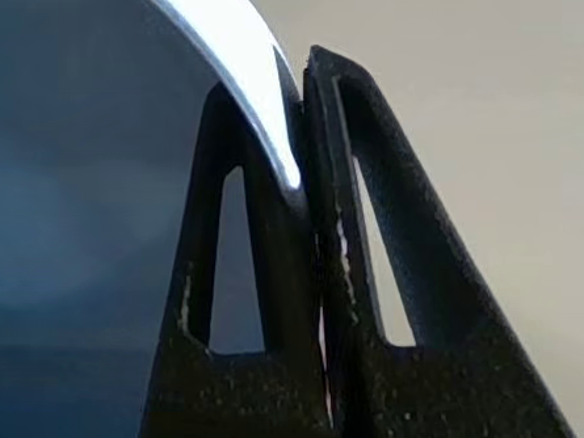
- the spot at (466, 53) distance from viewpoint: 24.0 cm.
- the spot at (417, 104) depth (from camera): 25.1 cm.
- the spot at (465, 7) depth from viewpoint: 23.3 cm.
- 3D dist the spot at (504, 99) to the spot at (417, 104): 2.4 cm.
